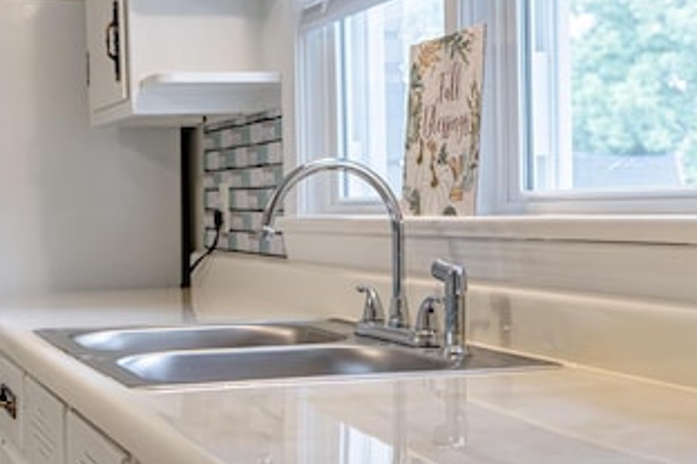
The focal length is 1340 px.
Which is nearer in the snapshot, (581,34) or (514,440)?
(514,440)

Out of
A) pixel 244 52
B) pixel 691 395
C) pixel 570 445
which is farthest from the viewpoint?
pixel 244 52

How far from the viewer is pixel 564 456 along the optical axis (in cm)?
104

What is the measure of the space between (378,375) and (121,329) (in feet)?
2.65

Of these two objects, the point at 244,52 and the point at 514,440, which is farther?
the point at 244,52

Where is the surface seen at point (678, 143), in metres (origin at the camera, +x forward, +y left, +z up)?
(1.69, -0.41, 0.11)

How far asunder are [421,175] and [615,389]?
31.9 inches

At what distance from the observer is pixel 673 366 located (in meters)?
1.41

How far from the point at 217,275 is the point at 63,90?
23.9 inches

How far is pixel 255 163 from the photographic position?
9.90ft

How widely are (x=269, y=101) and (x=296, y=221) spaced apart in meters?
0.35

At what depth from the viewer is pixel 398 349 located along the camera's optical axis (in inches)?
73.1

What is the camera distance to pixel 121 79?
2.80 metres

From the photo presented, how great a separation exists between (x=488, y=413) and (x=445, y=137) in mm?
868

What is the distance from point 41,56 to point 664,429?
237 centimetres

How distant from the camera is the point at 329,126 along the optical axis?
2659 mm

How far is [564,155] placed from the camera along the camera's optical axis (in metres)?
1.95

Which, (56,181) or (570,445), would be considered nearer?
(570,445)

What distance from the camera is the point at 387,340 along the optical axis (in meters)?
1.92

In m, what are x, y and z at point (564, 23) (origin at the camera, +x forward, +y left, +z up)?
(1.95, -0.31, 0.30)

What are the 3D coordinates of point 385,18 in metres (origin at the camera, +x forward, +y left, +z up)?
(2.48, -0.07, 0.39)

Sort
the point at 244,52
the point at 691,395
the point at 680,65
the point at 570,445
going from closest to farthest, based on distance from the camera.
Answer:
the point at 570,445, the point at 691,395, the point at 680,65, the point at 244,52

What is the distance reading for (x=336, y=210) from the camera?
8.82 feet
